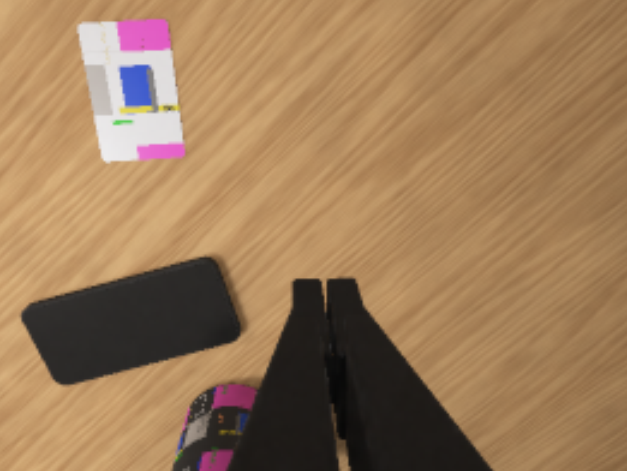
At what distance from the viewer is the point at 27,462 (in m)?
0.402

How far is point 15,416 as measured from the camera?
1.258 ft

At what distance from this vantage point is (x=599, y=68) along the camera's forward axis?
30.0cm

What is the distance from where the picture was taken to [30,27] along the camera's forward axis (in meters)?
0.271

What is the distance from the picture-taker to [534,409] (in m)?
0.408

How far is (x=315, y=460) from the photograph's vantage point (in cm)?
5.6

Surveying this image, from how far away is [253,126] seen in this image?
303 mm
